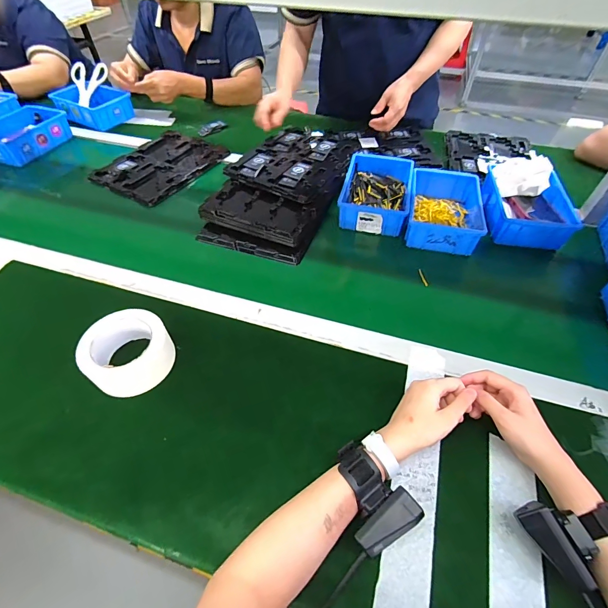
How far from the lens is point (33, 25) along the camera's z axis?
1169 millimetres

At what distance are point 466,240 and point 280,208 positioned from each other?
0.364 meters

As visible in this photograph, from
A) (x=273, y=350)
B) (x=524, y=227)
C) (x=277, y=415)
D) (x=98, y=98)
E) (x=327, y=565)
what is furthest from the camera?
(x=98, y=98)

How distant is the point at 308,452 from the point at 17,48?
167.0cm

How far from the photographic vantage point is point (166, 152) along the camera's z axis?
0.883 meters

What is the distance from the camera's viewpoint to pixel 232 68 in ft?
3.630

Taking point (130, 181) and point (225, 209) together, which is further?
point (130, 181)

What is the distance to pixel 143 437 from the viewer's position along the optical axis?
1.435 ft

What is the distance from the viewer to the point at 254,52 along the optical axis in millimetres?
1104

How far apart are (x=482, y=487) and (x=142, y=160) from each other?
962 mm

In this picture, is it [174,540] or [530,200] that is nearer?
[174,540]

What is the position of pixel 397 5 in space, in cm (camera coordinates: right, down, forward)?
(21.7, -69.5, 79.1)

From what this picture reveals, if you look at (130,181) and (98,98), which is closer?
(130,181)

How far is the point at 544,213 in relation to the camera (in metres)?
0.746

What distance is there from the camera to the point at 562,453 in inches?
15.17

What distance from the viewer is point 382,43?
85.1 centimetres

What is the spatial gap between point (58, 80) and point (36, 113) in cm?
33.8

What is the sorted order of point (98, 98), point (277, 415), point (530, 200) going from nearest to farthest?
point (277, 415)
point (530, 200)
point (98, 98)

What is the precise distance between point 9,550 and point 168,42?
64.76 inches

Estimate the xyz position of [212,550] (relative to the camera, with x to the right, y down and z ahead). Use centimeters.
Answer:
(-9.5, 25.6, 35.3)

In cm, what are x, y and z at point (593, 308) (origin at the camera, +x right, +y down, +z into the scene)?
(54.3, 0.9, 63.7)

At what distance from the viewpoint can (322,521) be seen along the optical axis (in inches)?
13.06

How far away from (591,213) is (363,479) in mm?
805
